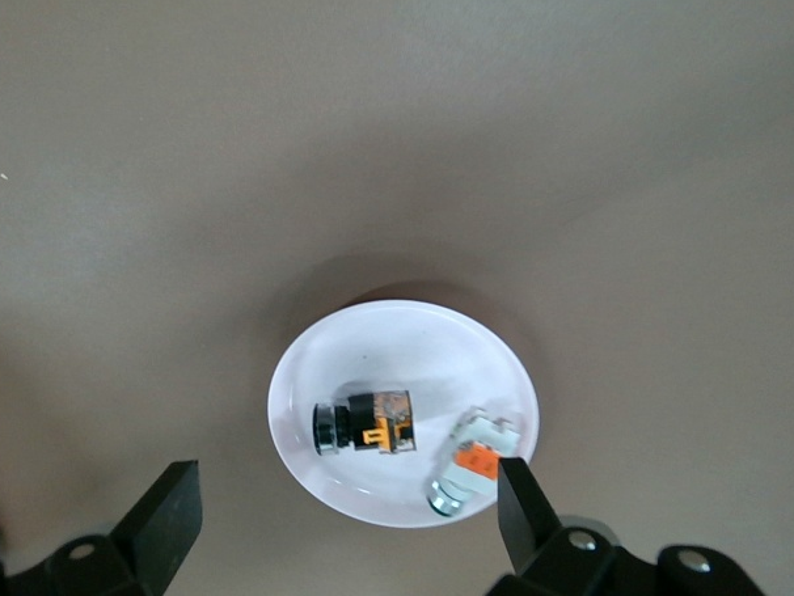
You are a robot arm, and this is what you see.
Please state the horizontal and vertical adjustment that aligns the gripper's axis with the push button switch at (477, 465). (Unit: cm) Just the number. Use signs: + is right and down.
[7.7, 8.3]

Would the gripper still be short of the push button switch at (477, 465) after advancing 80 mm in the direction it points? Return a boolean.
True

